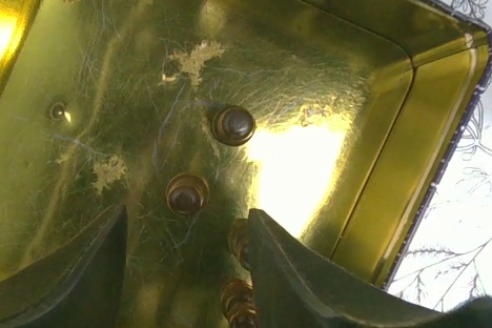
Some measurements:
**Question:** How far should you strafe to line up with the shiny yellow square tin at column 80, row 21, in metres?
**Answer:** 0.043 m to the left.

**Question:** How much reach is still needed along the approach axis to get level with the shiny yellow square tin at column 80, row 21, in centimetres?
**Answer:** Looks like 7.3 cm.

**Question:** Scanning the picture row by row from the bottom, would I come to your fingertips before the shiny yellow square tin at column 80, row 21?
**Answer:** Yes.

